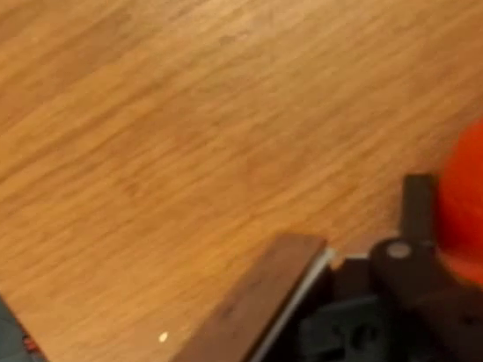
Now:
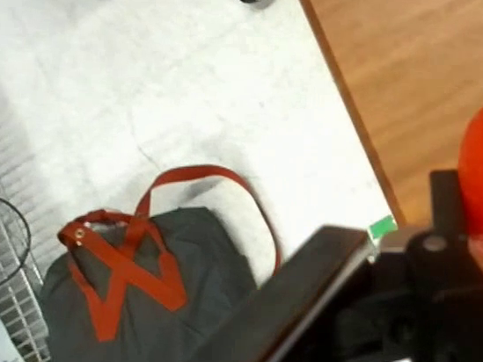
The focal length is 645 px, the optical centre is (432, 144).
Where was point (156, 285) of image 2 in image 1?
out of view
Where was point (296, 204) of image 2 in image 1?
hidden
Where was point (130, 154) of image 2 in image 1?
out of view
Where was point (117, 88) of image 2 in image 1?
out of view
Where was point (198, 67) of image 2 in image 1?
out of view
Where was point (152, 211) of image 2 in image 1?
out of view
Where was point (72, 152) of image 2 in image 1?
out of view
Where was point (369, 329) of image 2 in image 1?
on the gripper
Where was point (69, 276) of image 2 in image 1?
out of view
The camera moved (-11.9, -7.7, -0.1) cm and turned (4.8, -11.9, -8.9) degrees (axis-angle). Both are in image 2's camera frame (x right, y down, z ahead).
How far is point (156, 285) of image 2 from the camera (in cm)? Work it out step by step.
In image 1: out of view, so can't triangulate
Depth by eye ~ 94.1 cm
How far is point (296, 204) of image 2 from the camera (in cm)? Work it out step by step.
In image 1: hidden, so can't triangulate
Depth by eye ~ 96.8 cm
